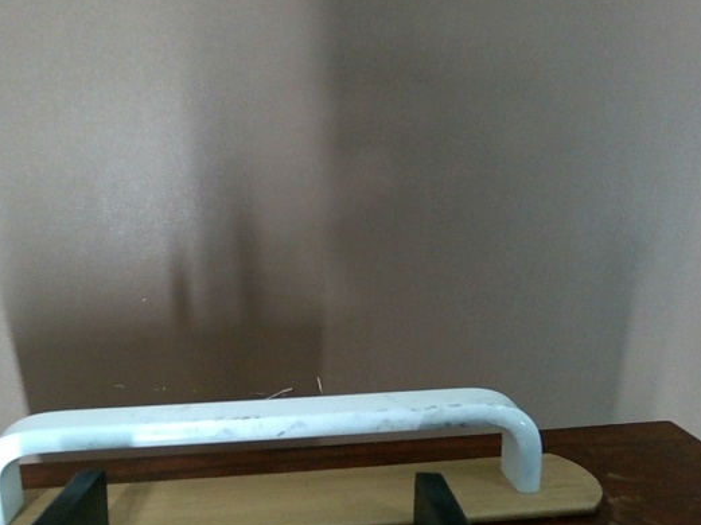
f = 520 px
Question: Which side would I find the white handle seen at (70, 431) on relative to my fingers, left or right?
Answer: Left.

